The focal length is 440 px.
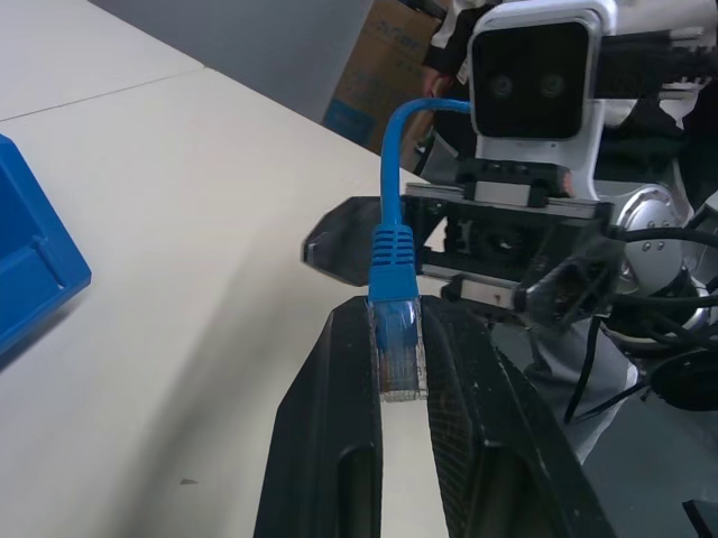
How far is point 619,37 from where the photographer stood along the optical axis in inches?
5.67

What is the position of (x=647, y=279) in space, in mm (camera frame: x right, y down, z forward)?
(173, 5, 262)

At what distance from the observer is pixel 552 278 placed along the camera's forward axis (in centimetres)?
12.3

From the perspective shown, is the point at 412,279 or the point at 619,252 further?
the point at 619,252

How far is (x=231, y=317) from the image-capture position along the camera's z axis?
0.259m

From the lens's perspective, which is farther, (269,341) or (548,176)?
(269,341)

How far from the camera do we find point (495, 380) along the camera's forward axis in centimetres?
6.8

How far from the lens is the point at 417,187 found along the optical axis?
0.589 ft

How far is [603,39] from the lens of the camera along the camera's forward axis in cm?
14.3

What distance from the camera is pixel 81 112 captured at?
0.346 metres

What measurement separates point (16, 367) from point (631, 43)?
261mm

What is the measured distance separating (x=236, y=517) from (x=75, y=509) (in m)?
0.058

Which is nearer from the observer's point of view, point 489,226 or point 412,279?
point 412,279

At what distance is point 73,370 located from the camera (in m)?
0.192

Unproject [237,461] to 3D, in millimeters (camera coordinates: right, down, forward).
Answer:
(-55, 86, 197)

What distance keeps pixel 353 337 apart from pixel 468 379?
0.021m

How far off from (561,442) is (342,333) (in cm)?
3.8
